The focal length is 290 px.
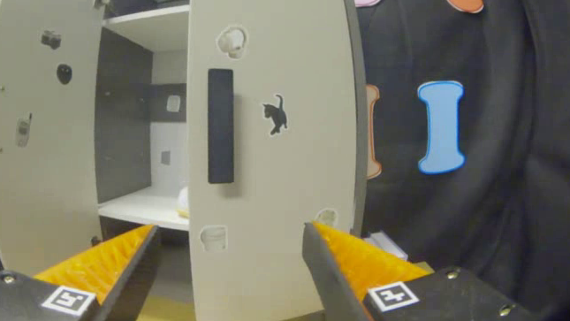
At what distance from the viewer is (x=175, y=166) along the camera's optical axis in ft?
2.544

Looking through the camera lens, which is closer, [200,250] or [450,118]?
[200,250]

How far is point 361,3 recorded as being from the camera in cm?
78.8

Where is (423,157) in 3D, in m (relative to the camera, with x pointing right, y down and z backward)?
(0.450, 0.010, -0.841)

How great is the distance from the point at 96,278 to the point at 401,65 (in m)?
0.932

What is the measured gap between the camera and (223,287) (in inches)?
15.75

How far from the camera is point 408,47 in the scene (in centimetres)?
79.2

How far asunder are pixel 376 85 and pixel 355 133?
0.474m

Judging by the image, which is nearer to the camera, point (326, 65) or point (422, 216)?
point (326, 65)

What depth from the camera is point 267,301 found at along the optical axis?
1.443 ft

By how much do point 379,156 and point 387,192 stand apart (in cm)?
13.7

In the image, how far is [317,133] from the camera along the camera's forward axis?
1.401 feet

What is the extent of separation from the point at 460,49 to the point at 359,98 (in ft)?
2.152

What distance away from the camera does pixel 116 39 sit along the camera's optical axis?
19.88 inches

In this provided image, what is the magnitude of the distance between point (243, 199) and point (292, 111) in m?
0.159

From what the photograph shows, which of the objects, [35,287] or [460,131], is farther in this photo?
[460,131]

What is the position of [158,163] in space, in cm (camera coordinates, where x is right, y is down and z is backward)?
(-36.8, 1.8, -77.6)

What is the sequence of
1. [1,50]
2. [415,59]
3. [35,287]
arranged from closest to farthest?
[35,287] → [1,50] → [415,59]

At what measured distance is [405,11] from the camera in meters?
0.771

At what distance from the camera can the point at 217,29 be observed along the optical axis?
0.332m

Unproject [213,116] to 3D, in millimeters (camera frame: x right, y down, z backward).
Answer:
(-88, -61, -337)

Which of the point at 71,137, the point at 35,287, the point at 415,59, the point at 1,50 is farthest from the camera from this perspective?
the point at 415,59

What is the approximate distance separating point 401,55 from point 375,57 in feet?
0.306
